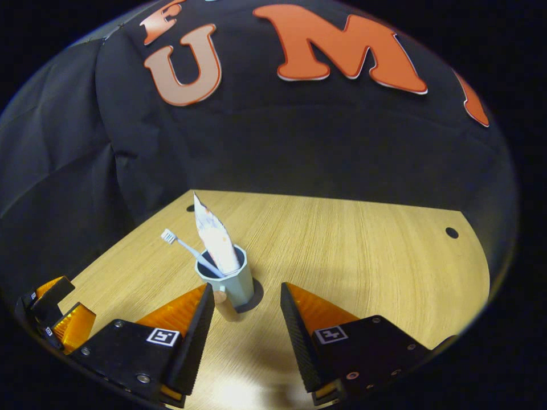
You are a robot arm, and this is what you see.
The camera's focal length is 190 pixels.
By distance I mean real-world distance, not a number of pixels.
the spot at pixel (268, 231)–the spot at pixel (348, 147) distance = 0.285 m.
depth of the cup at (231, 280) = 0.196 m.
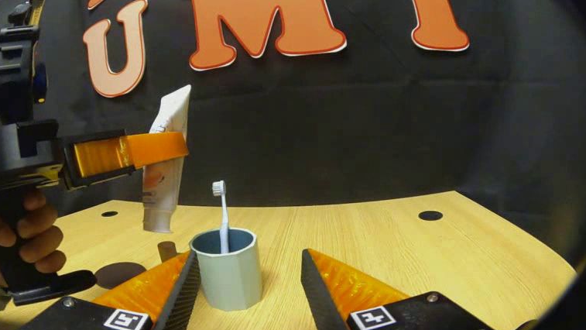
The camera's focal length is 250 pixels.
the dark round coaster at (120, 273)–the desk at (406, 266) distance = 0.426 m.
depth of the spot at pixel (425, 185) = 0.558 m.
